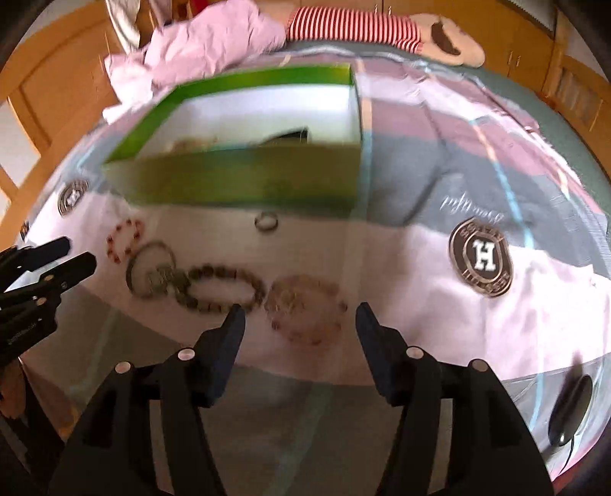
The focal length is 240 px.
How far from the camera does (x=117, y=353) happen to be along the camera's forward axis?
5.94 inches

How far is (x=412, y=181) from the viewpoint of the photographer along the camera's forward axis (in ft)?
0.73

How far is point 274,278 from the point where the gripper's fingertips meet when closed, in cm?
5.8

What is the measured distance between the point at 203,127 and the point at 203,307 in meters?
0.28

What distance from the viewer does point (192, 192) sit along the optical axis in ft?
0.69

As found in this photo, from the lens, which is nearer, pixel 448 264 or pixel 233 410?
pixel 233 410

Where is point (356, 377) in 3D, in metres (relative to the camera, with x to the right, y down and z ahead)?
(0.037, 0.087, 0.138)

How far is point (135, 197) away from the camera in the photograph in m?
0.22

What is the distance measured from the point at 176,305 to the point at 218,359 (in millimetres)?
127

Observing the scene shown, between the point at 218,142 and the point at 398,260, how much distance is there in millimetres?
263

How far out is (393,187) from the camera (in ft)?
0.72

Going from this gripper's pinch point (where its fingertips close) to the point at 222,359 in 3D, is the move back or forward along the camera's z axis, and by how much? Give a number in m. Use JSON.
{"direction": "back", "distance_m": 0.053}

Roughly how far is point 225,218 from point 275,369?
0.14m

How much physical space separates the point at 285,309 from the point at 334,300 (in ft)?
0.12

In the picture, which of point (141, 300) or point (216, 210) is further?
point (216, 210)

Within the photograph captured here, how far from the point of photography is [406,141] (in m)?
0.26

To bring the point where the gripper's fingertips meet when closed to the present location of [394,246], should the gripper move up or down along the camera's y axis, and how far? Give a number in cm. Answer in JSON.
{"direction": "up", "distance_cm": 3.8}

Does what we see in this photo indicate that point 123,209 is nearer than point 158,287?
No

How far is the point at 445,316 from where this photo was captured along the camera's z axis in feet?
0.50

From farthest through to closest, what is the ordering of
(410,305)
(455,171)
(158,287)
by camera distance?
(455,171) > (158,287) > (410,305)

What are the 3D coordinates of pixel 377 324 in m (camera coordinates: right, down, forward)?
(0.032, 0.033, 0.093)

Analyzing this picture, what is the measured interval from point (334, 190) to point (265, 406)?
17.3 cm

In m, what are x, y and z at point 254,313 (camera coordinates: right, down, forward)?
(-0.035, 0.049, 0.168)

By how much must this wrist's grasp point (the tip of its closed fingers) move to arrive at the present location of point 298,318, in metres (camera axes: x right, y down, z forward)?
(-0.004, 0.014, 0.035)

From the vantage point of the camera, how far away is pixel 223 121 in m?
0.31

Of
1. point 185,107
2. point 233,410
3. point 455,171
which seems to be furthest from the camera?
point 185,107

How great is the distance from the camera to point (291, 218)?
20.9 centimetres
